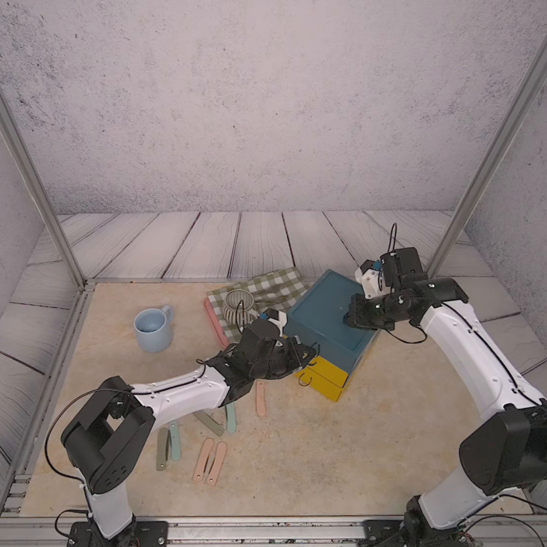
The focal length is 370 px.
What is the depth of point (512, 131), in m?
0.874
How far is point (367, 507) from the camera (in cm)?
79.5
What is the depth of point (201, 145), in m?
0.934
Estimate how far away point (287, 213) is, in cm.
108.7
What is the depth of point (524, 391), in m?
0.458
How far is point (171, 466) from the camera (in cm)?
85.1
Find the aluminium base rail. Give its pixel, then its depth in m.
(529, 541), 0.760 m
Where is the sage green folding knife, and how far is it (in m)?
(164, 434), 0.892 m
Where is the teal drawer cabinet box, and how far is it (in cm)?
(324, 308), 86.8 cm
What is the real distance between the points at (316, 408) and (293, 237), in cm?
52.2
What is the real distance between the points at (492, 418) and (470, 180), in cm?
80.4
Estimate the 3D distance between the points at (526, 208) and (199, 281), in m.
0.902
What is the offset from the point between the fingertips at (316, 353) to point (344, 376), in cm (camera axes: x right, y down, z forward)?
7.0, 5.5, 1.8
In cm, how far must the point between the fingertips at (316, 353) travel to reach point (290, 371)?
10.3
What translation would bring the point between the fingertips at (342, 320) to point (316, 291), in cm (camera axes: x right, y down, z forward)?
-4.3, -6.8, 6.6
